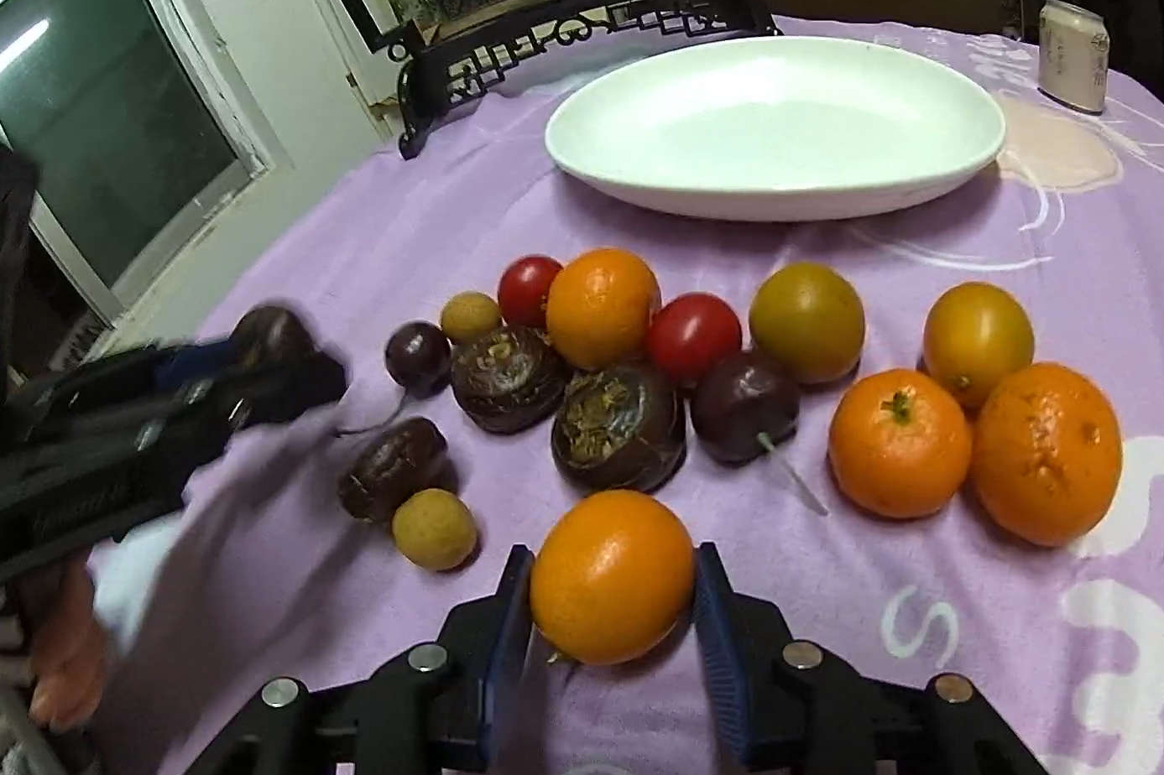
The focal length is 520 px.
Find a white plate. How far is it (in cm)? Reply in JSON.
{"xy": [776, 125], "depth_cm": 25.4}
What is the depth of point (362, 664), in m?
0.14
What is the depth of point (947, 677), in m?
0.07
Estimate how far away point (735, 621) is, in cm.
9.1
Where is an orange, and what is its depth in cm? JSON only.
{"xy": [613, 578], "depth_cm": 10.4}
